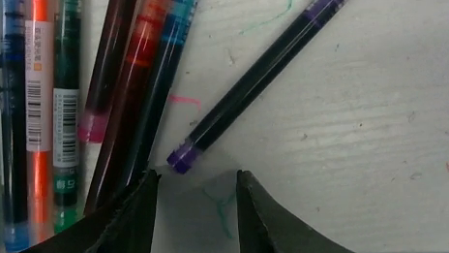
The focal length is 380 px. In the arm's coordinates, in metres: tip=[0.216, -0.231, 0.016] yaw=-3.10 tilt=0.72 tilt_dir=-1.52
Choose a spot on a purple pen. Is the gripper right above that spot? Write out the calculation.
Purple pen: pixel (284, 52)
Where the gripper would land: (202, 176)
Offset right in the picture ≈ 0.031 m
Offset up in the picture ≈ 0.049 m
Picture right, in the arm's axes = (cos(yaw), sin(yaw)) = (cos(-3.10), sin(-3.10)) = (-0.999, -0.042)
Picture up, in the arm's axes = (-sin(yaw), cos(yaw)) = (0.042, -0.999)
Move = offset right × picture right + offset up × picture up = 0.031 × (-0.999, -0.042) + 0.049 × (0.042, -0.999) = (-0.029, -0.050) m
Goal = tip + move = (0.216, -0.231) + (-0.029, -0.050) = (0.187, -0.281) m
Length of the move = √((-0.029)² + (-0.050)²) = 0.058 m
Lined up (within 0.02 m)? 0.058 ≥ 0.02, so no
